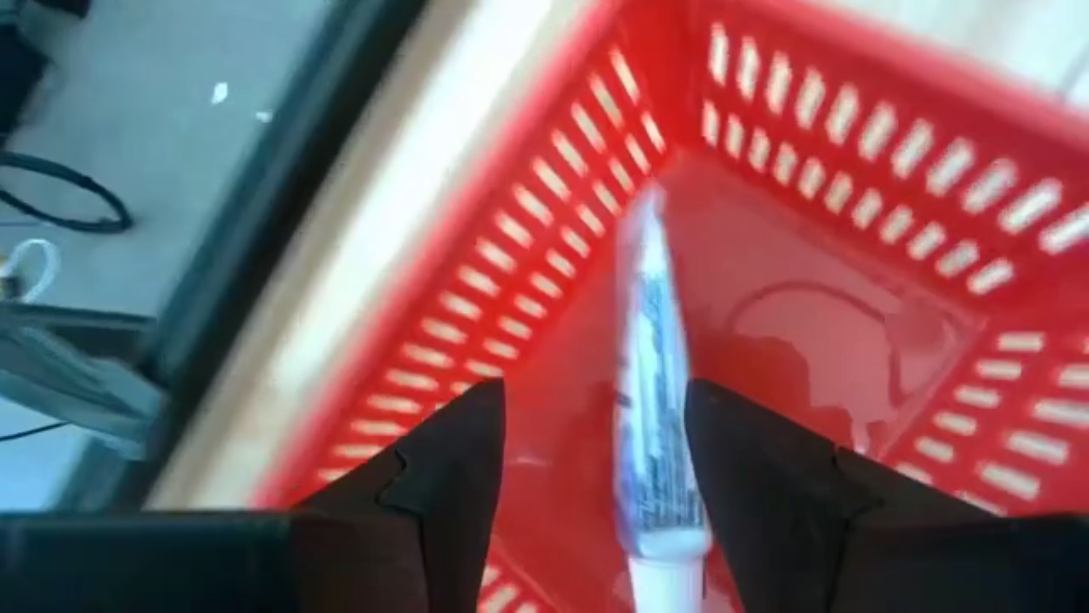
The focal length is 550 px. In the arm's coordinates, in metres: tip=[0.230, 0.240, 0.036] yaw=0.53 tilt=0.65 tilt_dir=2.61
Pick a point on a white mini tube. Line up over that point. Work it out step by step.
White mini tube: pixel (664, 528)
Spot straight below the gripper: (618, 409)
Gap right in the picture: about 0.009 m
Gap up in the picture: about -0.025 m
Picture right, in the arm's axes = (cos(yaw), sin(yaw)) = (cos(0.53), sin(0.53)) = (0.863, 0.506)
Picture up, in the arm's axes = (-sin(yaw), cos(yaw)) = (-0.506, 0.863)
Move = gap right * picture right + gap up * picture up = 0.009 * (0.863, 0.506) + (-0.025) * (-0.506, 0.863) = (0.020, -0.017) m
Target = tip + move = (0.230, 0.240) + (0.020, -0.017) = (0.250, 0.223) m
Length of the move = sqrt(0.020^2 + (-0.017)^2) = 0.026 m
Already lined up (within 0.02 m)? 0.026 >= 0.02, so no
